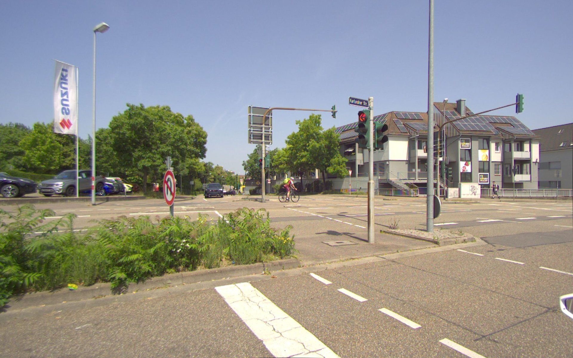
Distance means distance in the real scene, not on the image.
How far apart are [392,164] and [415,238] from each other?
33561 millimetres

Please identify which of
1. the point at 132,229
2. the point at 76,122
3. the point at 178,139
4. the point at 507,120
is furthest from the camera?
the point at 507,120

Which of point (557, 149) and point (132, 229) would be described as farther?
point (557, 149)

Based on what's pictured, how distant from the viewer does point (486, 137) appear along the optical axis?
39.4m

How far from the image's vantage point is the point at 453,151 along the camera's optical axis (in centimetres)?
3883

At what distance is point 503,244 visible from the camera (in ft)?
24.1

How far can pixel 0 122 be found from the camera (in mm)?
57166

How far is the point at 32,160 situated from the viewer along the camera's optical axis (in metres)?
32.7

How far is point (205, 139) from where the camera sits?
61376 millimetres

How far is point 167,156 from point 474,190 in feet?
106

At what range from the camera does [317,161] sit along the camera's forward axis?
138ft

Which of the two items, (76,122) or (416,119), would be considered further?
(416,119)

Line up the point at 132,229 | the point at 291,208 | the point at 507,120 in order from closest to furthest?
the point at 132,229 < the point at 291,208 < the point at 507,120

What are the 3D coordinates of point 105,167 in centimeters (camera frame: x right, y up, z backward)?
(-4346, 319, -6987)

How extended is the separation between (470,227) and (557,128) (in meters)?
62.2

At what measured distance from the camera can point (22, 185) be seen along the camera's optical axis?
1640 cm

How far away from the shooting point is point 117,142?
23.8m

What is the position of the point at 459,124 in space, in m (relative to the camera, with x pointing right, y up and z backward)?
(22.54, 7.16, -38.73)

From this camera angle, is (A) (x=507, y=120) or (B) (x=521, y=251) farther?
(A) (x=507, y=120)

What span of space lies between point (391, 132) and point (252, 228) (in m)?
36.6

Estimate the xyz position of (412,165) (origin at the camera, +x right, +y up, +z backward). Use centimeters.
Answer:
(1686, 210, -3983)

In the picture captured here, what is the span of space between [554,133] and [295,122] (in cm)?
4687

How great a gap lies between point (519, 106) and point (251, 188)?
63.4m
